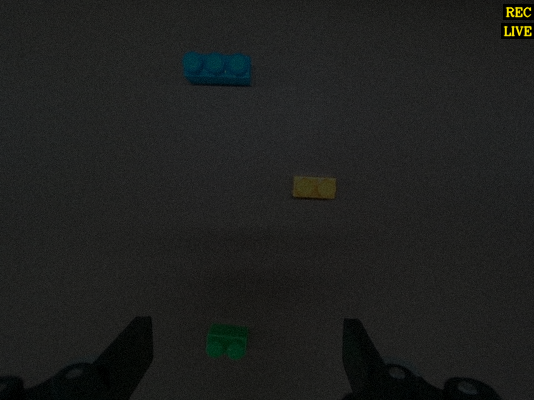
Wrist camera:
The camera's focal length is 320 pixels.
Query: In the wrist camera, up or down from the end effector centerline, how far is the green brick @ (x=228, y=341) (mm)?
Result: Down by 181mm.
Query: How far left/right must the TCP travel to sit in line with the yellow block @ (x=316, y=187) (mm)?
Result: Right by 79mm.
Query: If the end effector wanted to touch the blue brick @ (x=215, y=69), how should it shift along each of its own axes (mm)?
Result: Left by 66mm, up by 224mm, forward by 307mm.
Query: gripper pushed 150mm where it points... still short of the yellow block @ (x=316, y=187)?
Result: Yes.
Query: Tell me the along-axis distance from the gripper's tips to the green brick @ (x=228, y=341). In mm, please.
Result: 322mm.
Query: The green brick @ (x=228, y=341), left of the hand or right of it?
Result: Left.
